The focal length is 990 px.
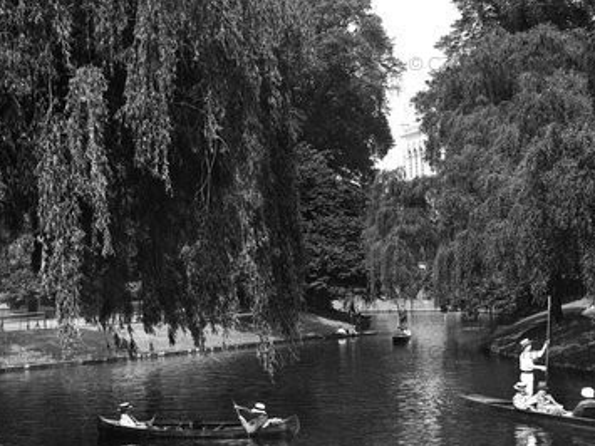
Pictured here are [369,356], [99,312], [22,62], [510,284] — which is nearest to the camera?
[22,62]

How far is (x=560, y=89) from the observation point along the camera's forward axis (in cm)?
3794

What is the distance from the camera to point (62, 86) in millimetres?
16344

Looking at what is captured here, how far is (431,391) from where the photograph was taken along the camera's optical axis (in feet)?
105

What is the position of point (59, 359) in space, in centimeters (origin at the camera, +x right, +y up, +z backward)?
(-1071, -615, -4450)

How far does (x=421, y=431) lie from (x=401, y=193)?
29452mm

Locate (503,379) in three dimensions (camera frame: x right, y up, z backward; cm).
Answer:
(726, -552, -3493)

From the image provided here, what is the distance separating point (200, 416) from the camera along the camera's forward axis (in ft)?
91.2

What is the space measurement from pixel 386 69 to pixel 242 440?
50.4 metres

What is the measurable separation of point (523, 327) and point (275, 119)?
3491 centimetres

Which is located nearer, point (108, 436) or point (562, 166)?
point (108, 436)

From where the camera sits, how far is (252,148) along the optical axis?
17.1 m

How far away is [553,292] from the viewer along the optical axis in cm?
4363

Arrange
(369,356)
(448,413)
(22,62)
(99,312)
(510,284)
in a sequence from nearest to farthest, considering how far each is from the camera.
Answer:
(22,62) < (99,312) < (448,413) < (510,284) < (369,356)

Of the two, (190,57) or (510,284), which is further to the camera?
(510,284)

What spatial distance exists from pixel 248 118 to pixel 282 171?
2.18m

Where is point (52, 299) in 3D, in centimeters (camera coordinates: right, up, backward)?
(-394, -123, -1590)

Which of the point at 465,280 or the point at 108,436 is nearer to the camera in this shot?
the point at 108,436

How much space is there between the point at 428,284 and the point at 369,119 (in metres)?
19.4

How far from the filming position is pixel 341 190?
65.3 meters

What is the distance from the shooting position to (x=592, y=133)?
31.1 metres

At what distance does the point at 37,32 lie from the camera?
616 inches

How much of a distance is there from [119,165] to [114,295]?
3500mm
